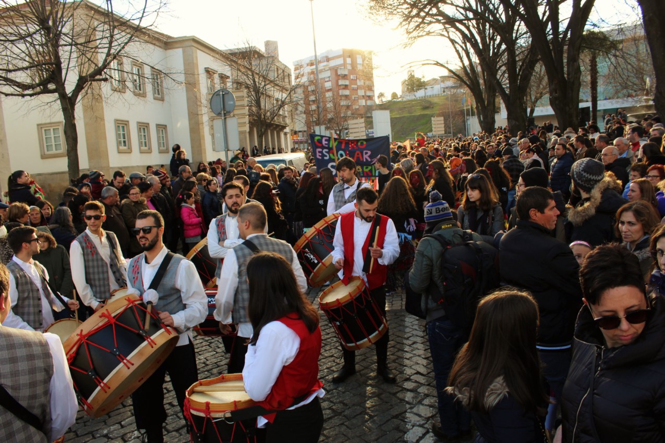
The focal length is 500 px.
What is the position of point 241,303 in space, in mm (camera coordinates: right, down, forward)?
(-749, 670, 4121)

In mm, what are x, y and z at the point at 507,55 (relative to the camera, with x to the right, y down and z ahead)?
(7970, -7555, 22828)

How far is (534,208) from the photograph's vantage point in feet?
12.0

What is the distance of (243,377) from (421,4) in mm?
19212

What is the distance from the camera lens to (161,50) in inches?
1366

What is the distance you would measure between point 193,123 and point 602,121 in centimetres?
4314

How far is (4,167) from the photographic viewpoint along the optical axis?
18.6 meters

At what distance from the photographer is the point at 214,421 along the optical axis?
298 centimetres

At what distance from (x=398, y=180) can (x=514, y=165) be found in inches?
147

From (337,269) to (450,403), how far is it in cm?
200

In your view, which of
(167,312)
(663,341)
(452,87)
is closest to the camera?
(663,341)

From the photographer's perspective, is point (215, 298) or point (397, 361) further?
point (397, 361)

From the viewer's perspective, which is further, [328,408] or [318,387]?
[328,408]

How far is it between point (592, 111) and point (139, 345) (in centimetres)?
3336

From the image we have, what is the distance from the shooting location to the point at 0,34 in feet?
34.7

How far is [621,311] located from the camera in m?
2.07

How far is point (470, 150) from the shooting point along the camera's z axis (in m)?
19.0

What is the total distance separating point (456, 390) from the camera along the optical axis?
2.52 m

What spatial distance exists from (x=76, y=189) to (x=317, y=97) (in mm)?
46382

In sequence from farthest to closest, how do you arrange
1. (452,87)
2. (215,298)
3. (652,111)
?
1. (452,87)
2. (652,111)
3. (215,298)

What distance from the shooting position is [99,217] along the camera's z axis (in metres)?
5.46

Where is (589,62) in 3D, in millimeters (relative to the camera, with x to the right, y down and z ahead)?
(15351, -9482, 29969)

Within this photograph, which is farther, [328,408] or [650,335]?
[328,408]
